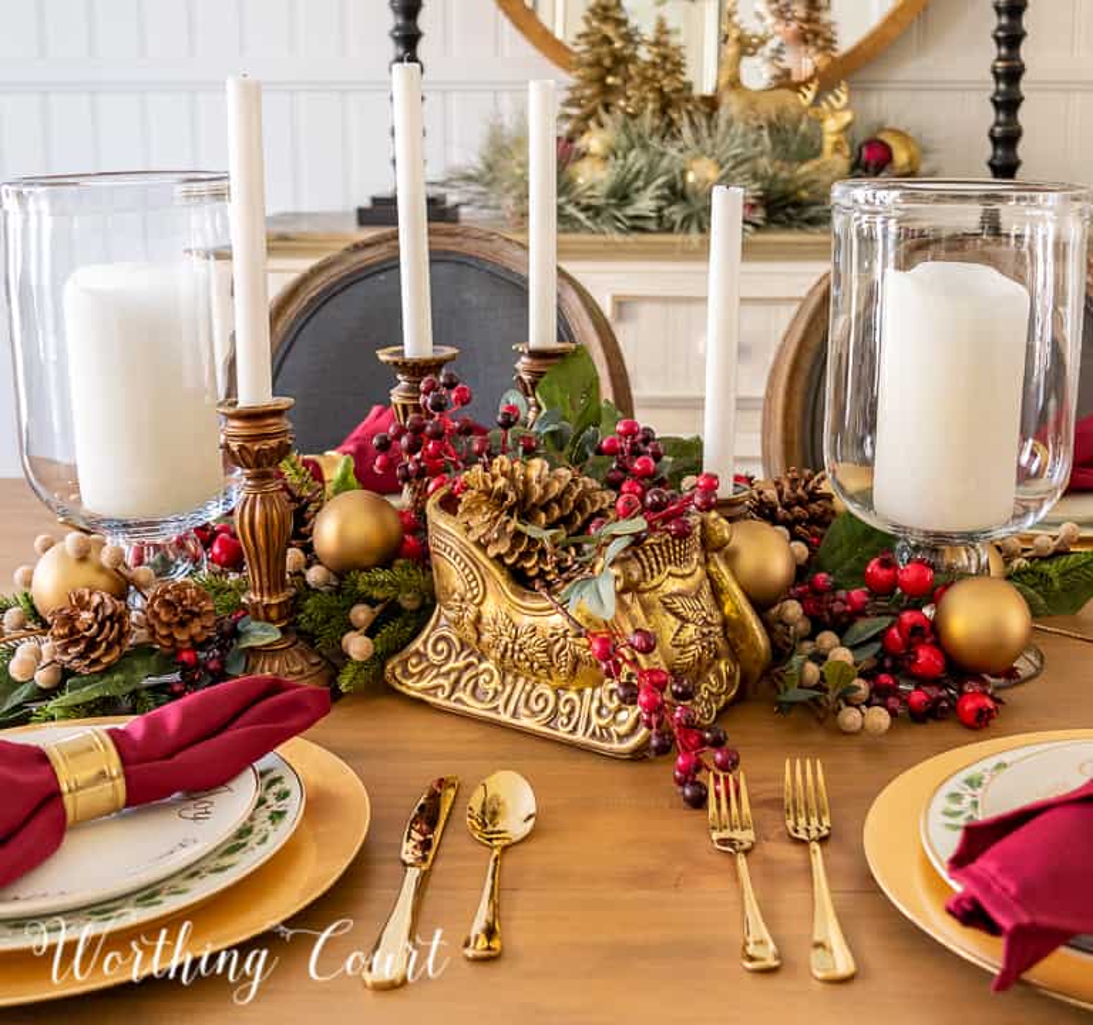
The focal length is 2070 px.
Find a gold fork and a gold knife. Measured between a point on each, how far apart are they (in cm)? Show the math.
Gold fork: at (816, 830), depth ≈ 128.2 cm
Gold knife: at (413, 884), depth ≈ 122.1 cm
Difference in the image plane ≈ 24.6 cm
Depth difference = 128.2 - 122.1 = 6.1 cm
Total distance = sqrt(difference in the image plane^2 + depth difference^2) = sqrt(24.6^2 + 6.1^2) = 25.3 cm
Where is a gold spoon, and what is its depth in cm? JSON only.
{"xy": [497, 833], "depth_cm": 128.9}
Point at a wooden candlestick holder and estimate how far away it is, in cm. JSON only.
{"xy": [268, 535], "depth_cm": 150.1}
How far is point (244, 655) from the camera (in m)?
1.508
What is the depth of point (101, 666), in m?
1.463
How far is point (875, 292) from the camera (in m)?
1.531
